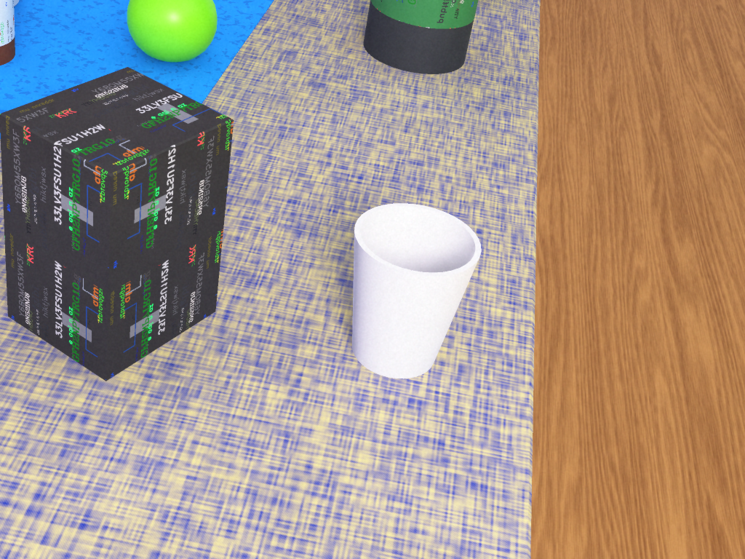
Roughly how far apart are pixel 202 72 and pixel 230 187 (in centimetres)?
16.4

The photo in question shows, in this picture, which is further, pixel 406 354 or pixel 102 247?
pixel 406 354

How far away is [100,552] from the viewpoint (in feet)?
1.526

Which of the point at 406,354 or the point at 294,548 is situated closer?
the point at 294,548

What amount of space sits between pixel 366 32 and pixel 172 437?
1.630 ft

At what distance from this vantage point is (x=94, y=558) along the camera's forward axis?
0.462 metres

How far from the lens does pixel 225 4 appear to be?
0.955 meters

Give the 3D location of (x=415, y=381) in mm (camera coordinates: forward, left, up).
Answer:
(588, -23, -54)

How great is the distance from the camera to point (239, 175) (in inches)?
28.75

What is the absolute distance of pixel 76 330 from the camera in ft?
1.791

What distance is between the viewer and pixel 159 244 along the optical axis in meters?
0.535

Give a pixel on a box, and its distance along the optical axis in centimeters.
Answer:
(113, 216), 49.5 centimeters

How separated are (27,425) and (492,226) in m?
0.337

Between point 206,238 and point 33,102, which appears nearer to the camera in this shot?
point 33,102

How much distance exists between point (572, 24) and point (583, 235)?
123.1cm

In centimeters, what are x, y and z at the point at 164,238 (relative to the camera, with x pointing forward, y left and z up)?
(53.6, 10.1, 2.0)

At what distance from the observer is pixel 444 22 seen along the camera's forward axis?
34.77 inches

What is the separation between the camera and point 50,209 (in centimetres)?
51.7
